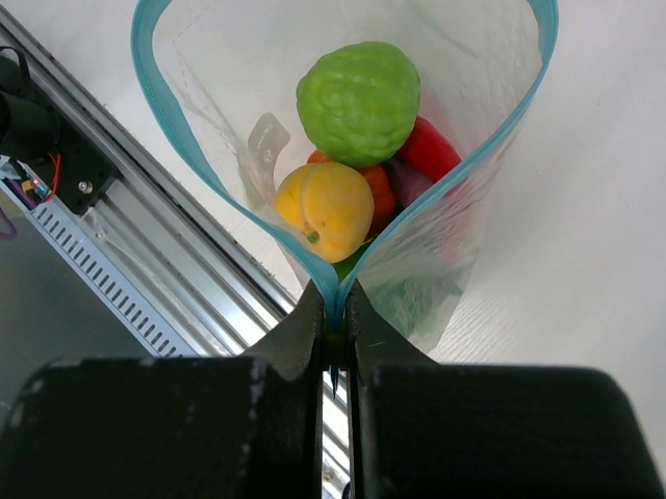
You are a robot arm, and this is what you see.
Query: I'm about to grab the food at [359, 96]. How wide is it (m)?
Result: Approx. 0.076 m.
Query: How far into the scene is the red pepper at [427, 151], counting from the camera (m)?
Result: Approx. 0.275 m.
